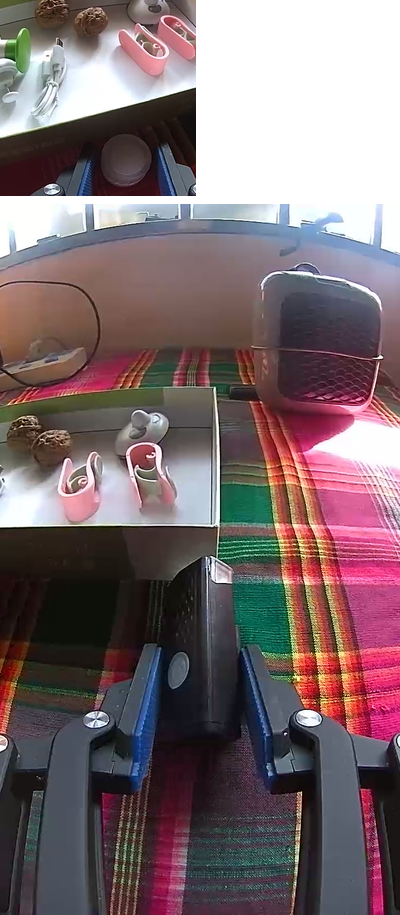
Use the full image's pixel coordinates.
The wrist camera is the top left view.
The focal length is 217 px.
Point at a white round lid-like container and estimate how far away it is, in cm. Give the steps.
Pixel: (126, 163)
Edges: (126, 133), (126, 187)
Span in the image = 187 - 133 = 54 px
Actual span ~ 3.0 cm
Distance = focal length * actual span / span in the image = 217 * 3.0 / 54 = 12.1 cm
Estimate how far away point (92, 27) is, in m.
0.170
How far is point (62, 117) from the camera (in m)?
0.137
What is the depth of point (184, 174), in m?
0.091
